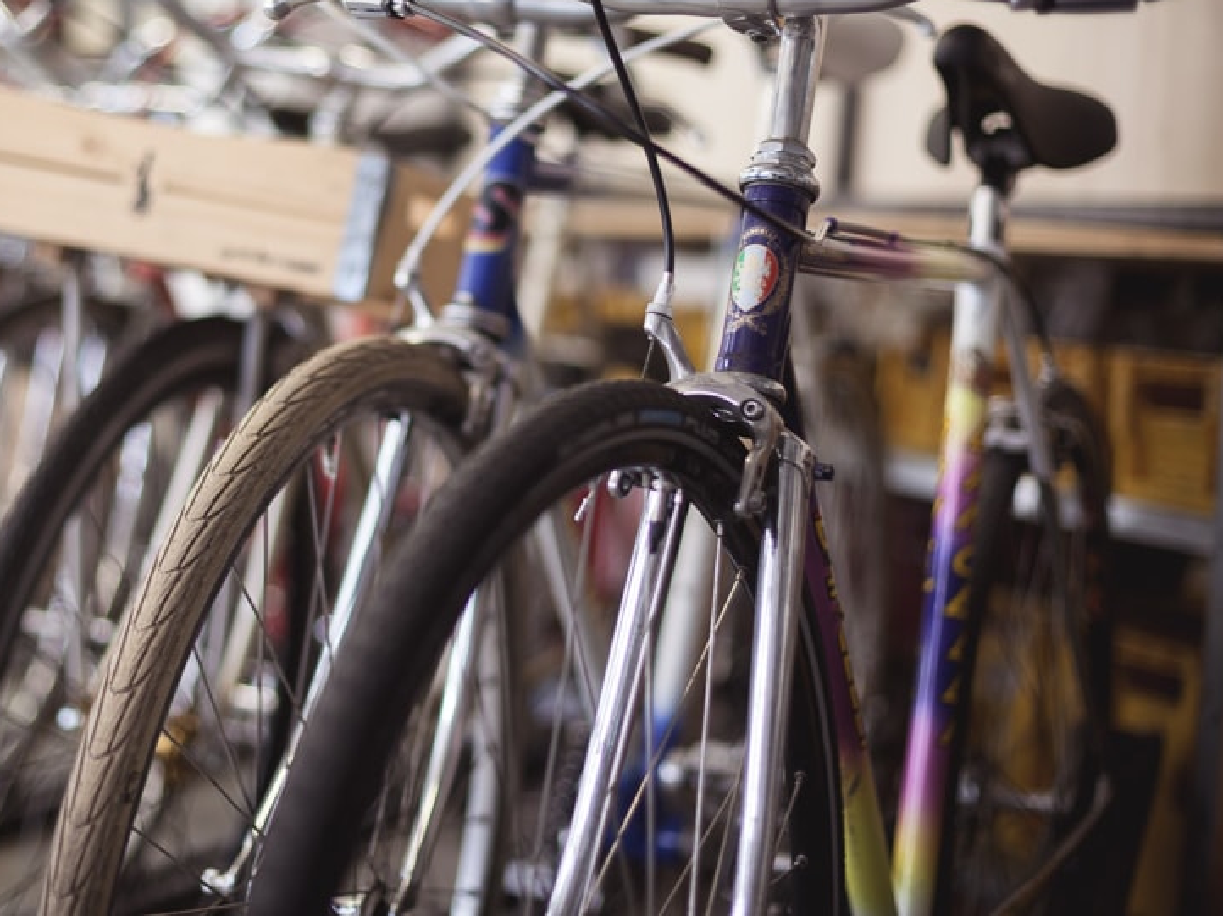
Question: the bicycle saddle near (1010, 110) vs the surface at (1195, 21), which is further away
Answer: the surface at (1195, 21)

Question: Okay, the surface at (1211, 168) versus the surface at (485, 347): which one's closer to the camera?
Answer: the surface at (485, 347)

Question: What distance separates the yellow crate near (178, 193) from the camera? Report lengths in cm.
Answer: 130 cm

